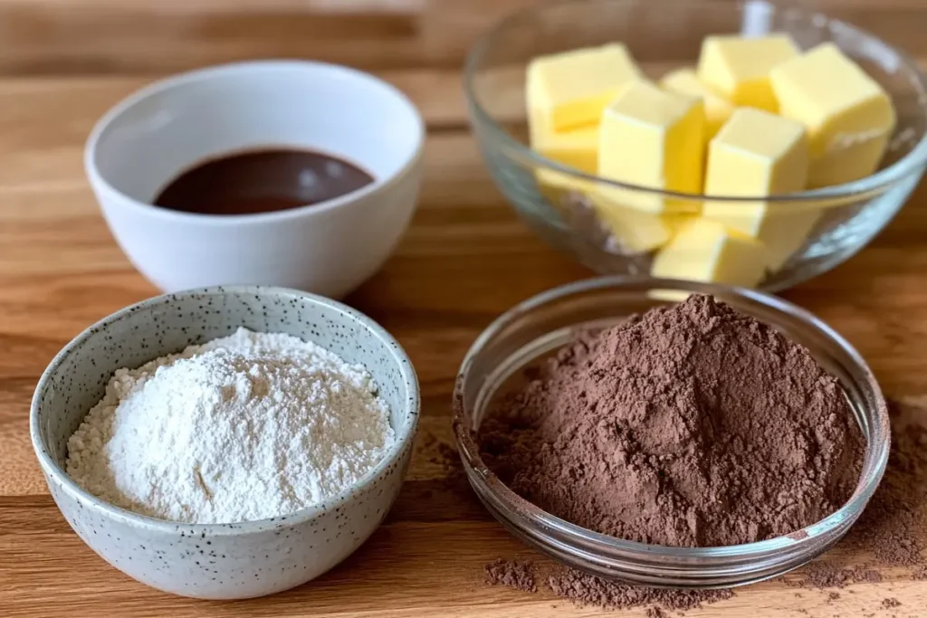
- Could you tell me the width of the speckled ceramic bowl @ <222, 543>? Reply in plain English.
- The width of the speckled ceramic bowl @ <222, 543> is 11.1cm.
- How far does the speckled ceramic bowl @ <222, 543> lie from the point of view of this shot? Reply in plain English.
- The camera sees the speckled ceramic bowl @ <222, 543> at a depth of 42.5cm.
- Give the depth of the glass bowl rim @ <660, 549> relative to the camera. Reply in plain English.
- The estimated depth of the glass bowl rim @ <660, 549> from the camera is 44.8cm.
- What's the distance between the speckled ceramic bowl @ <222, 543> and the mound of cocoa powder @ <681, 432>? Reply in plain English.
- Going straight from the speckled ceramic bowl @ <222, 543> to the mound of cocoa powder @ <681, 432> covers 14.1cm.
- What does the mound of cocoa powder @ <681, 432> measure lengthwise? Reply in plain English.
- Judging from the image, the mound of cocoa powder @ <681, 432> is about 11.8cm long.
- Please, the length of the glass bowl rim @ <660, 549>? Reply in plain English.
- The object referred to as the glass bowl rim @ <660, 549> is roughly 13.3cm long.
